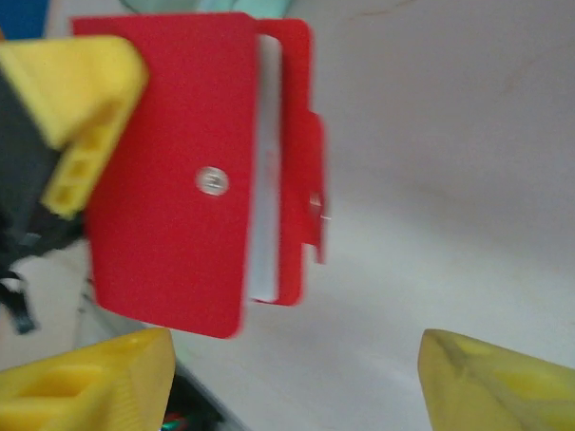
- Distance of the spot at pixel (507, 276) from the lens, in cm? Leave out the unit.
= 23.5
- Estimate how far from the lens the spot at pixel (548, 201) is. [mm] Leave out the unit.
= 223
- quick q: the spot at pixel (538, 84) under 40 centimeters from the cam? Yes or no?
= yes
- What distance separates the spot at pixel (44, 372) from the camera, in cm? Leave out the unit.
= 7.1
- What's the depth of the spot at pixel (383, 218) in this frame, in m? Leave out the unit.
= 0.296
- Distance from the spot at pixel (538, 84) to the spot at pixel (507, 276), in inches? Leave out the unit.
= 4.9
